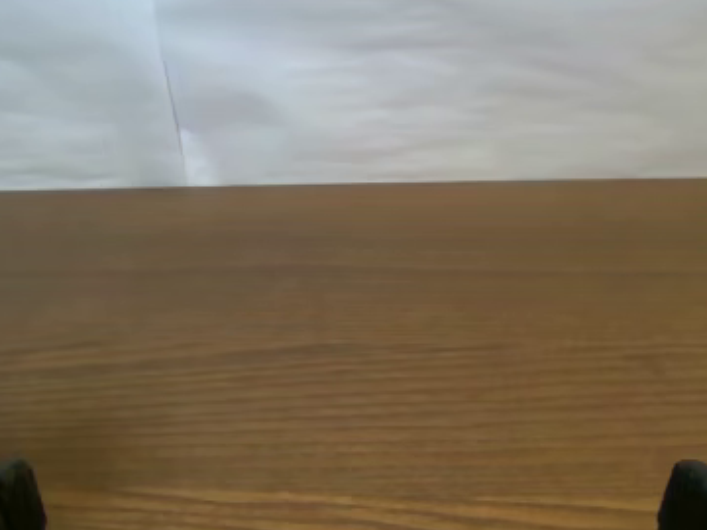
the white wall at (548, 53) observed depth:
56.3 centimetres
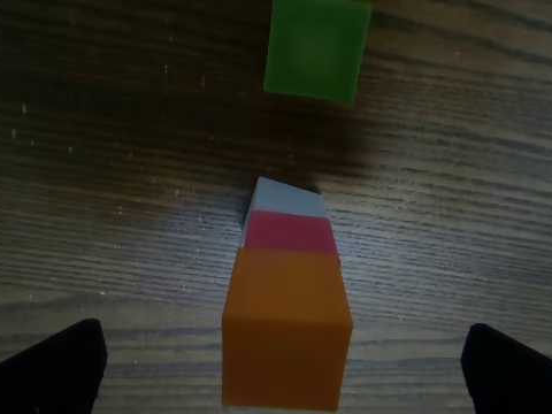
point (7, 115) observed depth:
13.3 centimetres
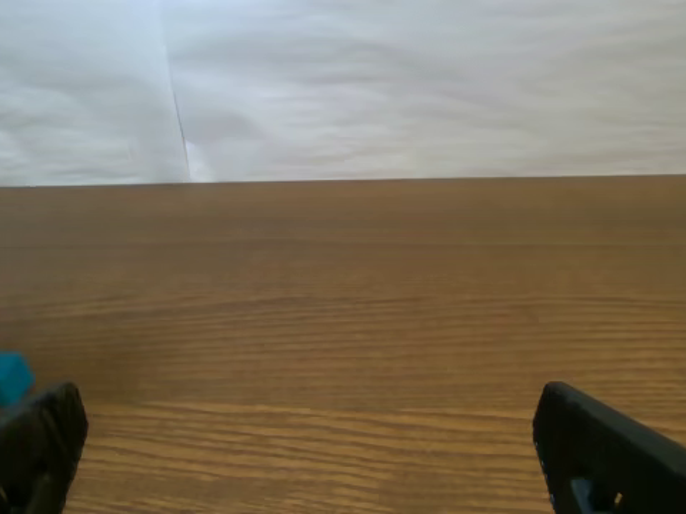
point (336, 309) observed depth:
40.2 centimetres
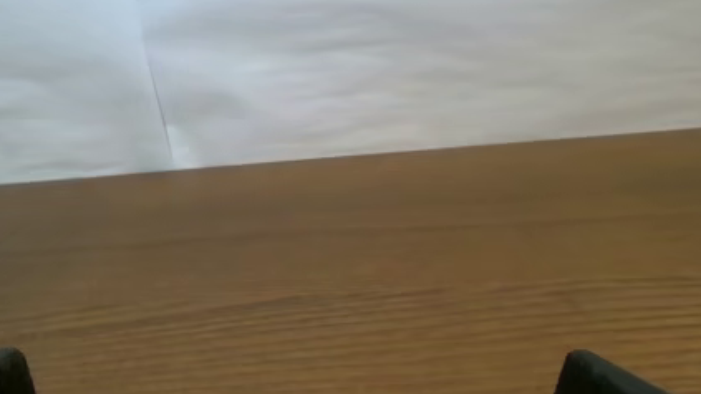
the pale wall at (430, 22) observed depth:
57.6 centimetres
